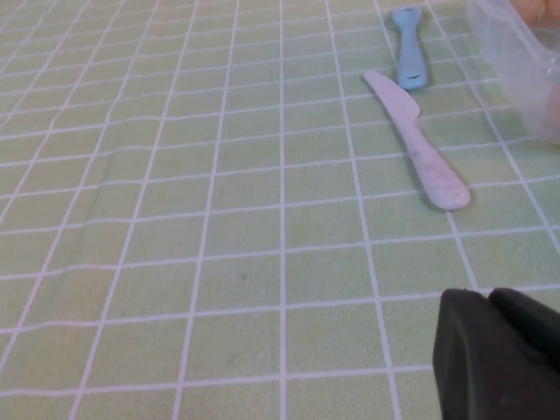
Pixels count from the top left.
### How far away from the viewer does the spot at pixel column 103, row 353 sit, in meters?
0.281m

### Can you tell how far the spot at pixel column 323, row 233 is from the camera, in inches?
12.6in

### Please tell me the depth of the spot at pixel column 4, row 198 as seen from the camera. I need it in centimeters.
40.7cm

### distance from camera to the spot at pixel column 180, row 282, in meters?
0.311m

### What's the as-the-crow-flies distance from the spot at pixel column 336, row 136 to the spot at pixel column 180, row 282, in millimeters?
162mm

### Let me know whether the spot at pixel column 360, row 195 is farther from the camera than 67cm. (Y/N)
N

